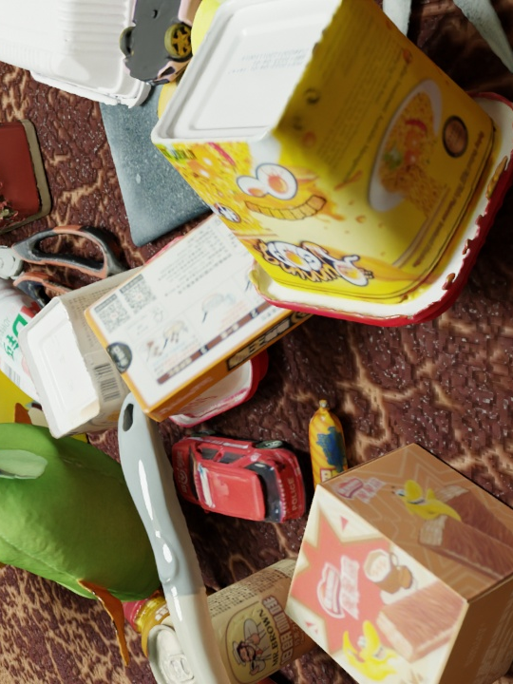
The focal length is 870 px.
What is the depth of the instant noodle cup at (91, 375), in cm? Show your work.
Opposite edges: (23, 355), (267, 356)
Real size ≈ 15.9 cm
Size in pixels = √((267 − 23)² + (356 − 355)²) = 244 px
Distance from the camera = focal length × real size ÷ size in pixels = 870 × 15.9 ÷ 244 = 56.7 cm
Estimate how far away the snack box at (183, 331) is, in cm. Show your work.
Opposite edges: (112, 362), (254, 260)
Real size ≈ 9.5 cm
Size in pixels = √((254 − 112)² + (362 − 260)²) = 175 px
Distance from the camera = focal length × real size ÷ size in pixels = 870 × 9.5 ÷ 175 = 47.2 cm
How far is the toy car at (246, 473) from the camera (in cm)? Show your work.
Opposite edges: (173, 473), (304, 484)
Real size ≈ 8.8 cm
Size in pixels = √((304 − 173)² + (484 − 473)²) = 131 px
Distance from the camera = focal length × real size ÷ size in pixels = 870 × 8.8 ÷ 131 = 58.4 cm
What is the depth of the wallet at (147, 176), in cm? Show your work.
Opposite edges: (102, 103), (153, 241)
Real size ≈ 10.0 cm
Size in pixels = √((153 − 102)² + (241 − 103)²) = 147 px
Distance from the camera = focal length × real size ÷ size in pixels = 870 × 10.0 ÷ 147 = 59.2 cm
